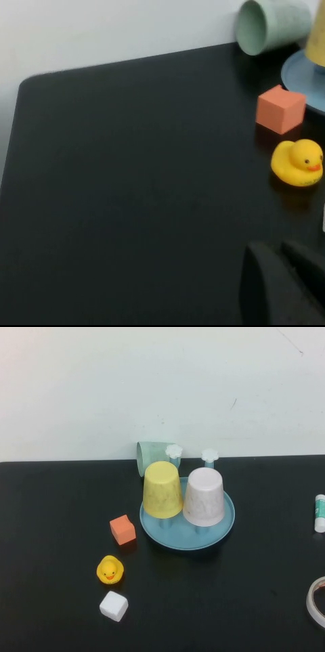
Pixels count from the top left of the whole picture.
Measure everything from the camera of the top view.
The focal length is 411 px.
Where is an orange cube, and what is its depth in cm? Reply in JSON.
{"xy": [280, 109], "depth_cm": 48.3}
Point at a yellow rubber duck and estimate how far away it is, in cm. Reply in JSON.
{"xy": [299, 163], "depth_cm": 41.8}
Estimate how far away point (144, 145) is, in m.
0.508
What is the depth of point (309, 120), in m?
0.514
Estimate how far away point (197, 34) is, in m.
0.687
